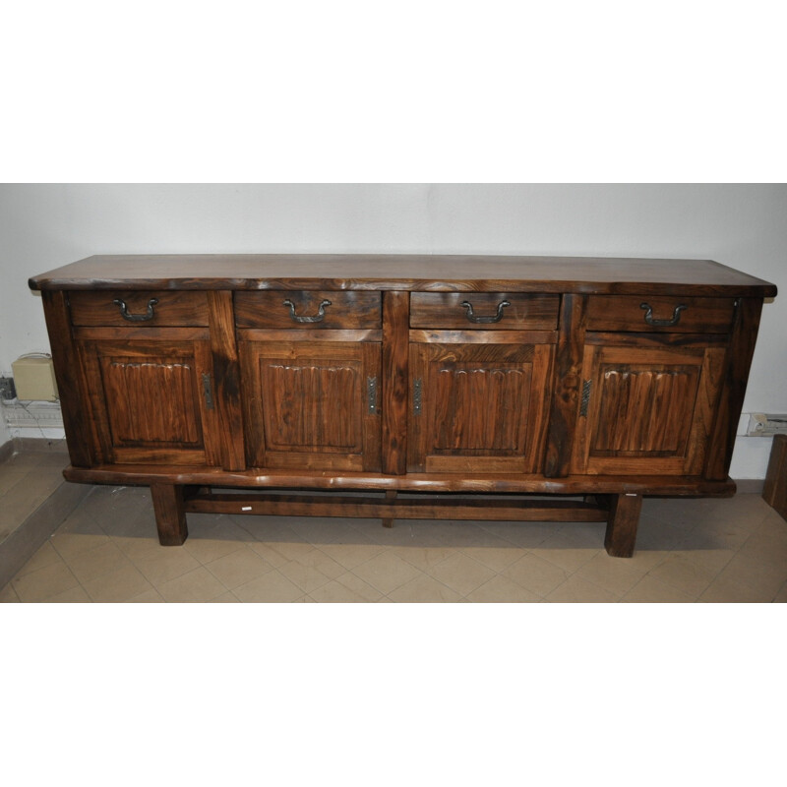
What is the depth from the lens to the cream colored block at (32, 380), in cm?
276.4
